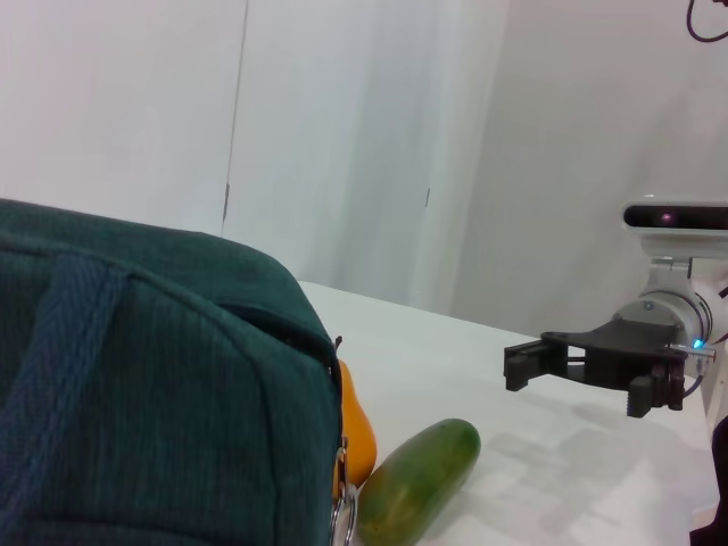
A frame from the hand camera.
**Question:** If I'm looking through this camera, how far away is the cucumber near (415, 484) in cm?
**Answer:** 42.3 cm

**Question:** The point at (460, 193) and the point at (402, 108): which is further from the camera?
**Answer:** The point at (460, 193)

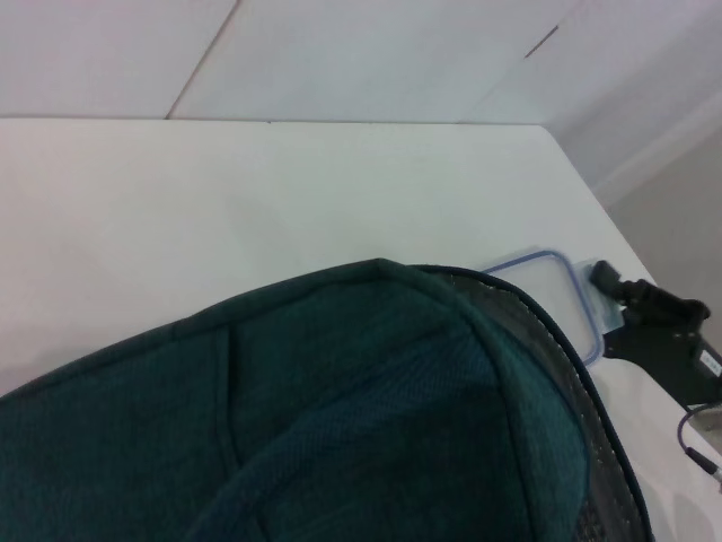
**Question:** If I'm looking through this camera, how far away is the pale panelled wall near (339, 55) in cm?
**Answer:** 54.2 cm

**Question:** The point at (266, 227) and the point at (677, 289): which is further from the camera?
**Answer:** The point at (677, 289)

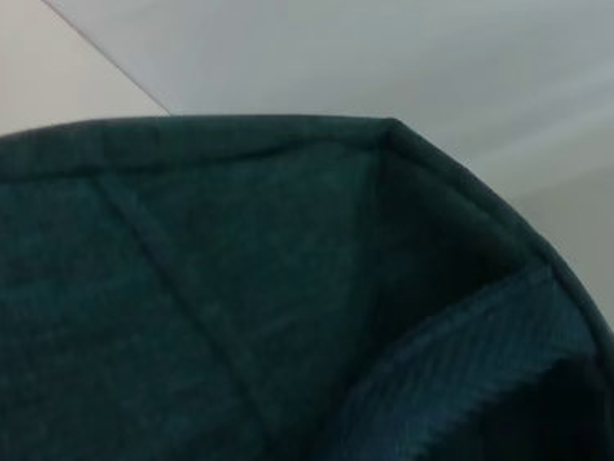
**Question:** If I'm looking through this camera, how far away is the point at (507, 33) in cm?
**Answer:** 89.3 cm

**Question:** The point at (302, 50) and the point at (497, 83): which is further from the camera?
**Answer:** The point at (497, 83)

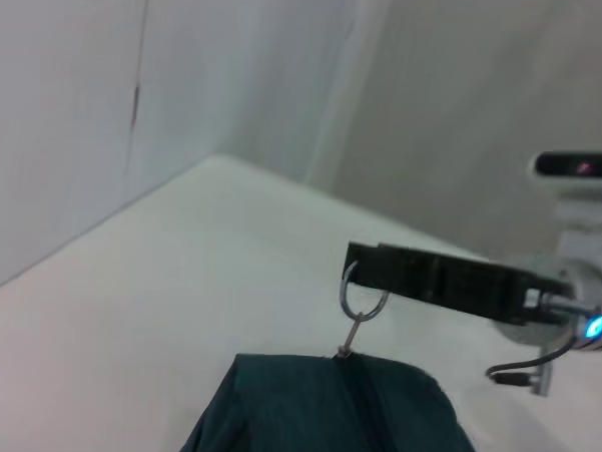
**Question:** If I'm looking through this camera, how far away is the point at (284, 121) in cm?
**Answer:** 107.8 cm

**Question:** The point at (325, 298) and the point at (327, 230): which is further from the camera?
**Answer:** The point at (327, 230)

